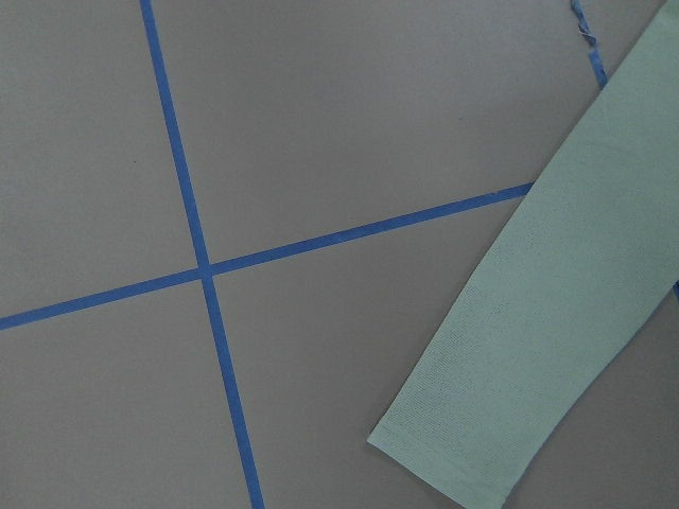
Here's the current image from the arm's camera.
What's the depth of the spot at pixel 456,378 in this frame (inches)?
Around 16.3 inches.
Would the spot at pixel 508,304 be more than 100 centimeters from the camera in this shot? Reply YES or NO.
NO.
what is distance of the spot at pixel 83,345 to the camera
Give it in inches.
About 16.4 inches.
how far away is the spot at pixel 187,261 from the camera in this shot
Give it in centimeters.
I'd say 42.9 centimeters.
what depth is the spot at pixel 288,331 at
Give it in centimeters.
It's about 42.1 centimeters away.
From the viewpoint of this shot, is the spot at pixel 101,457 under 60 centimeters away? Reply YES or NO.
YES.
